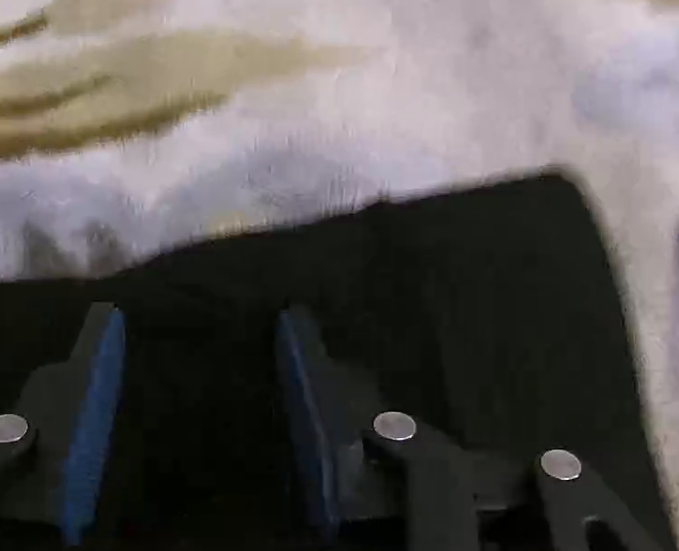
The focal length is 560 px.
> Which is nearer to us in this shot, pixel x=660, y=325 or the blanket at x=385, y=79? Tell me briefly.
Going with pixel x=660, y=325.
> distance from camera to the spot at x=431, y=280? Tell me briefly.
4.8 inches.
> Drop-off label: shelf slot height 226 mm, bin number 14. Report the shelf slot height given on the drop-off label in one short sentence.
The shelf slot height is 226 mm.
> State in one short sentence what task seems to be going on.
The gripper seems to be handling or about to grasp a piece of black fabric.
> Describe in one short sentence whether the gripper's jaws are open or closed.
The gripper's jaws are open, with a gap between them.
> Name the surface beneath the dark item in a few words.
A pale, patterned fabric, like a blanket
